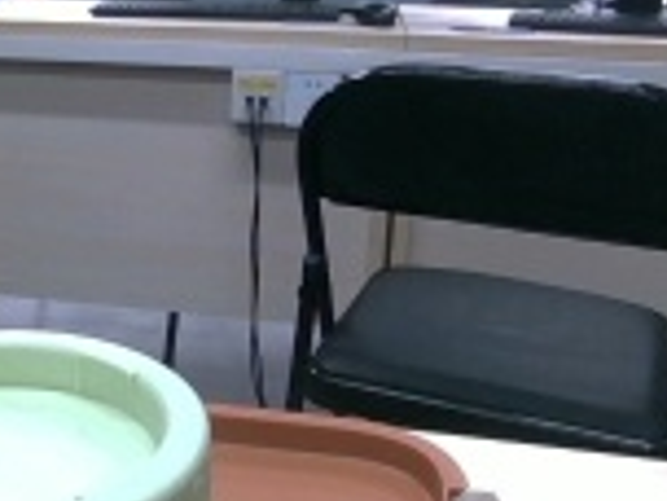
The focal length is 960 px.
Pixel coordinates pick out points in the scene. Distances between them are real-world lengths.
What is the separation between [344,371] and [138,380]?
0.907 m

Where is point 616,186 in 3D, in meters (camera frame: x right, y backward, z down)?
(0.259, -0.965, -0.061)

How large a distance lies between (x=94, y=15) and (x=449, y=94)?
2.830 feet

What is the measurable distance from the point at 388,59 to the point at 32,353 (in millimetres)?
1319

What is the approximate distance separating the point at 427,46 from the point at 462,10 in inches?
12.65

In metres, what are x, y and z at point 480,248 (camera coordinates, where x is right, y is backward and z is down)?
(0.218, -1.551, -0.005)

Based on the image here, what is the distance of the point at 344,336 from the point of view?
1.167m

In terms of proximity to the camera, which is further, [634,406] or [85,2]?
[85,2]

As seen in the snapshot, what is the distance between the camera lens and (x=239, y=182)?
153.0cm

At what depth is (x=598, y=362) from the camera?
1157 mm

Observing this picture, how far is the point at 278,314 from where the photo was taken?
5.192ft

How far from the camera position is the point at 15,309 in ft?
6.575

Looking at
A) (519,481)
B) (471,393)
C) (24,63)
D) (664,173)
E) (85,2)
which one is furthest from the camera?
(85,2)

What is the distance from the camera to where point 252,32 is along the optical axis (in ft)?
4.856

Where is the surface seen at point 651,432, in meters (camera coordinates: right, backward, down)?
(0.304, -1.023, 0.178)

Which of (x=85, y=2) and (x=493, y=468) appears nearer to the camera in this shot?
(x=493, y=468)

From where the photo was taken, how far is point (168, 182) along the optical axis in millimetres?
1541

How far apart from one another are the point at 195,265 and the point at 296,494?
1318 mm

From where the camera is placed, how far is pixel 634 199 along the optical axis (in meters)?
0.971

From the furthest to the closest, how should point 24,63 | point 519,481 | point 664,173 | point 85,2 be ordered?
1. point 85,2
2. point 24,63
3. point 664,173
4. point 519,481

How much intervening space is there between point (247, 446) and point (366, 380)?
2.550ft

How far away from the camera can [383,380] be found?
1070 millimetres
